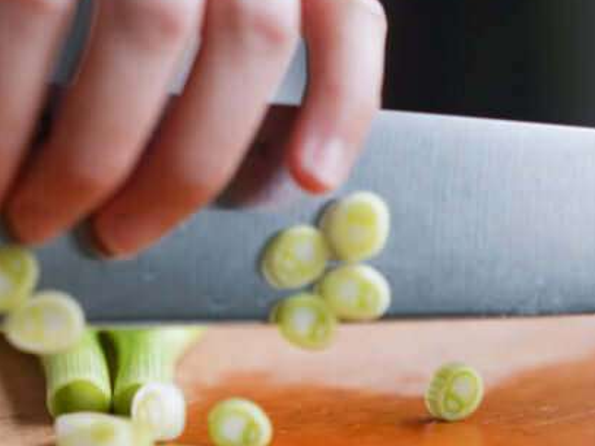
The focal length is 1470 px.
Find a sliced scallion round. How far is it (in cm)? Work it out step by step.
Location: (46, 323)
Endpoints: (5, 334), (84, 312)
Size in the image = sqrt((84 - 5)^2 + (334 - 312)^2) = 82 px
Actual size: about 1.1 cm
Distance from the camera = focal length * actual size / size in the image = 1470 * 1.1 / 82 = 19.7 cm
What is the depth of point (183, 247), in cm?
21.5
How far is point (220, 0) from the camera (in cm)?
19.3
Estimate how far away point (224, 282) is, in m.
0.216
